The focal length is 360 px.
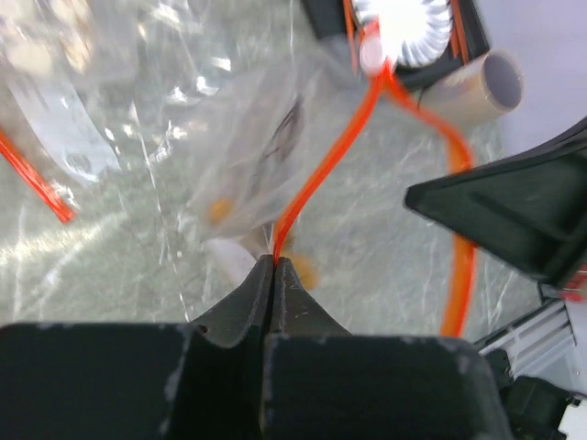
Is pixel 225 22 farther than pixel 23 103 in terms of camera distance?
Yes

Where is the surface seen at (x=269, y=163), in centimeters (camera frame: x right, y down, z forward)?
(-2.9, -7.4, 45.3)

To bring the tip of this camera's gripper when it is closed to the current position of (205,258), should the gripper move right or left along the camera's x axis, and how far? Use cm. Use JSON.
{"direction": "left", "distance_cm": 9.3}

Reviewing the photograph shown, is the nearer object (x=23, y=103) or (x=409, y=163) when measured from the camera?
(x=23, y=103)

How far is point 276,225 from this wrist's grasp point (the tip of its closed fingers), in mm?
300

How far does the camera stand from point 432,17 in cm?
58.7

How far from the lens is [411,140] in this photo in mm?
555

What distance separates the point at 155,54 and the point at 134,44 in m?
0.024

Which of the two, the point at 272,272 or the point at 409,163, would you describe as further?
the point at 409,163

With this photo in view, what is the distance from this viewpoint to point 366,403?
0.030 m

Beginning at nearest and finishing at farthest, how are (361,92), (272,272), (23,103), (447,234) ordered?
(272,272), (23,103), (361,92), (447,234)

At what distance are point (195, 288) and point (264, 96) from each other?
0.253m

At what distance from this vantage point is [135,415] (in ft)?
0.095

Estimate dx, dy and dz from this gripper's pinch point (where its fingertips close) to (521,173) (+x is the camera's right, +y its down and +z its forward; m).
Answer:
(0.120, -0.042, 0.028)

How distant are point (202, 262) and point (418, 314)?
0.326 meters

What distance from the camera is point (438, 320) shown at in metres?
0.544

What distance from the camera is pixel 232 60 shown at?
0.446m

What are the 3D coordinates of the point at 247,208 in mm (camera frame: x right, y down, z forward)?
(-54, -17, 435)

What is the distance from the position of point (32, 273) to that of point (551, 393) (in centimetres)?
58.8

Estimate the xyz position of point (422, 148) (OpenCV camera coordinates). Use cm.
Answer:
(20.5, -11.7, 56.3)

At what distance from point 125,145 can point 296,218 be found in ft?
0.708

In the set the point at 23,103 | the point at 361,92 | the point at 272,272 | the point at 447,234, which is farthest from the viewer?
the point at 447,234

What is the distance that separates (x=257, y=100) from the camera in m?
0.455

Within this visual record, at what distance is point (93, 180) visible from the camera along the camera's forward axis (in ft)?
1.211

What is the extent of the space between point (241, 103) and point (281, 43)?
4.22 inches

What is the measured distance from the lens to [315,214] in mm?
474

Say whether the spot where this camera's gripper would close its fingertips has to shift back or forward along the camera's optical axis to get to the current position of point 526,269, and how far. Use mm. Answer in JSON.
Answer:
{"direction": "forward", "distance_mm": 28}
